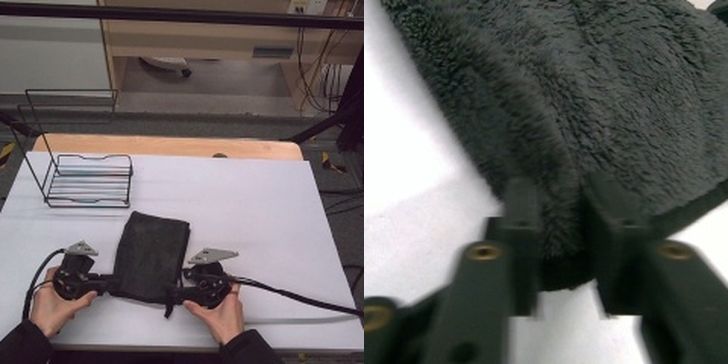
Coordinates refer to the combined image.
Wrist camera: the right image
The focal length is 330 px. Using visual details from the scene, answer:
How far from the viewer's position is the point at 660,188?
0.123m

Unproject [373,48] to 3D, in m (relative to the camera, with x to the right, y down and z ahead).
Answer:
(-0.059, -0.046, 0.108)

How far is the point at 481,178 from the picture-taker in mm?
97

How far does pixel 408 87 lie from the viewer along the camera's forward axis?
97 millimetres

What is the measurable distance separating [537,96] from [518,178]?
28 millimetres

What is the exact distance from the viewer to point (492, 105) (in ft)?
0.329

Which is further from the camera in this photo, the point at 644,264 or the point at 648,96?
the point at 648,96

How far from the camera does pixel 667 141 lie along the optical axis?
0.433 ft

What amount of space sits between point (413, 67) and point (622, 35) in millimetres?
87

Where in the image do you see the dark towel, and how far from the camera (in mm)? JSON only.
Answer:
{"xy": [599, 97], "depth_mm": 123}

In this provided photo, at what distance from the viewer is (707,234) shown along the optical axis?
0.511 ft

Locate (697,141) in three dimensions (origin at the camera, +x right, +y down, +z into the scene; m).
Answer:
(0.062, -0.017, 0.139)

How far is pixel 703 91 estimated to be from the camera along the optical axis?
5.69 inches

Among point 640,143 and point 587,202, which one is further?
point 640,143

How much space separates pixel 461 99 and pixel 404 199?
39 mm

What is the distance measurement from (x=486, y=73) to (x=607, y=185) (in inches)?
1.98

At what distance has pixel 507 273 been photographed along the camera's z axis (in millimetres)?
62

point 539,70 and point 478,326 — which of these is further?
point 539,70
